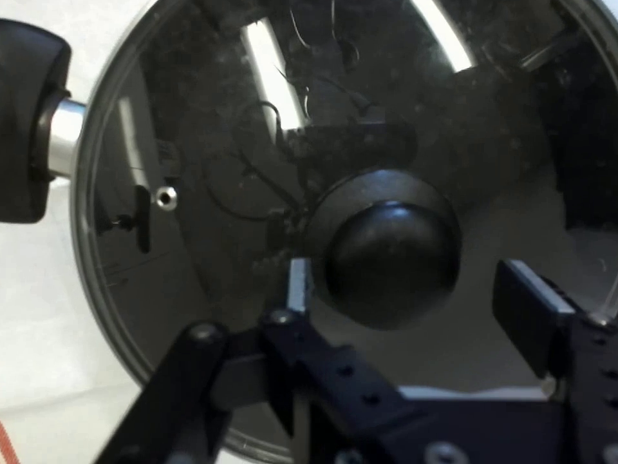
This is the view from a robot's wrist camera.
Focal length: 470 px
From the camera's point of view, which is nearer: the pot handle located at x=25, y=122 or the dark knob located at x=393, y=238?
Answer: the dark knob
Estimate the distance from the camera to the lid located at x=193, y=270.
Answer: 19.9 cm.
Measure the lid located at x=193, y=270 to the spot at pixel x=126, y=378, straight line.
Answer: Roughly 20.0 cm.
Work out whether the spot at pixel x=593, y=323 or the spot at pixel x=579, y=193 is the more distant one.
Answer: The spot at pixel x=579, y=193 is further.
Nearer to camera: the spot at pixel x=365, y=249, or the spot at pixel x=612, y=387?
Answer: The spot at pixel x=612, y=387, I think.
